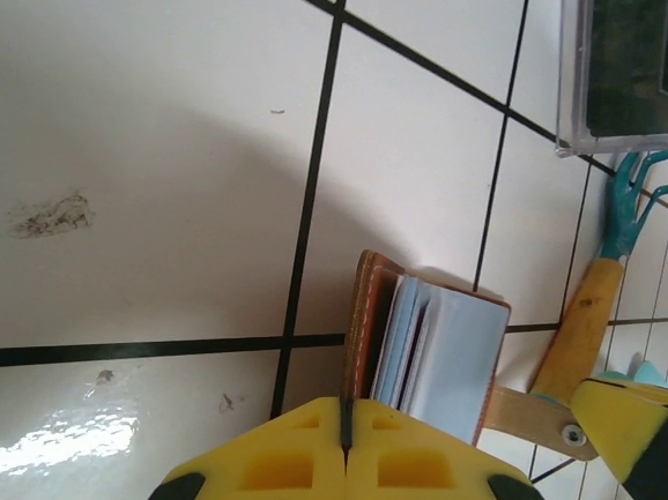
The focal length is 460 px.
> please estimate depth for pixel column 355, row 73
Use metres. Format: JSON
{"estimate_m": 0.143}
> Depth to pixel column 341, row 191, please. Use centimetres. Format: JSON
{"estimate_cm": 14.6}
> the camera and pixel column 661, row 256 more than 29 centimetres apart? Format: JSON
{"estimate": true}
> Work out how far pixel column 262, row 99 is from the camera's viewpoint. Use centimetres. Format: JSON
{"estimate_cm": 12.4}
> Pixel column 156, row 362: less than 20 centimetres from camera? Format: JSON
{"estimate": true}
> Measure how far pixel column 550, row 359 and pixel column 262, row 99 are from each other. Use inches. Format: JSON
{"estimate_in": 8.7}
